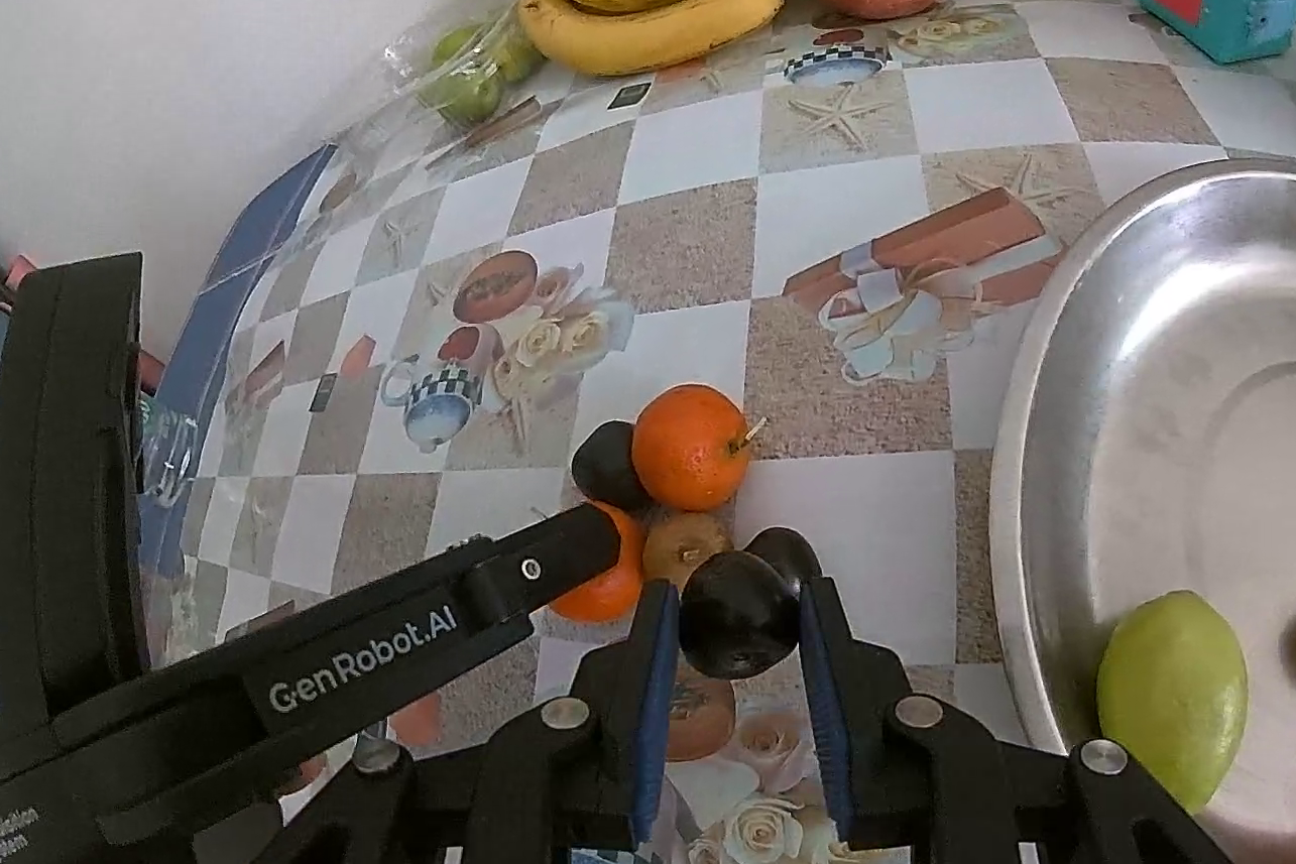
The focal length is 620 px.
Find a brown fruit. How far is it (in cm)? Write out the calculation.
Position in the image: (686, 538)
Edge pixels: (645, 577), (714, 518)
Span in the image = sqrt((714 - 645)**2 + (577 - 518)**2) = 91 px
Real span ~ 2.5 cm
Distance from the camera = focal length * real span / span in the image = 620 * 2.5 / 91 = 17.0 cm
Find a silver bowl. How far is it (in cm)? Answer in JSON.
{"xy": [1247, 370], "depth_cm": 14.3}
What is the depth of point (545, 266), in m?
0.265
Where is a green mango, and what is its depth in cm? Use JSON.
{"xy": [1174, 680], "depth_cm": 10.0}
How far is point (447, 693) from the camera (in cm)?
19.8
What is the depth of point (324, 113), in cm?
47.0
